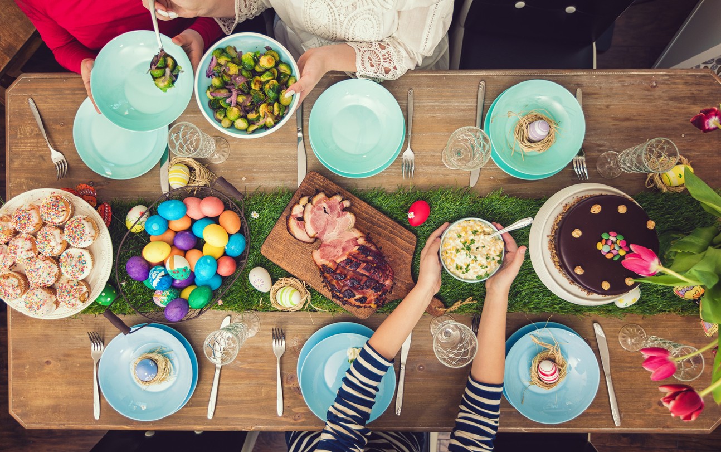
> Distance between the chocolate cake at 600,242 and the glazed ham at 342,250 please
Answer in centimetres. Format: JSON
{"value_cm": 48.6}
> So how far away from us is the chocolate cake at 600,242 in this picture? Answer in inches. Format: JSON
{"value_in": 31.2}
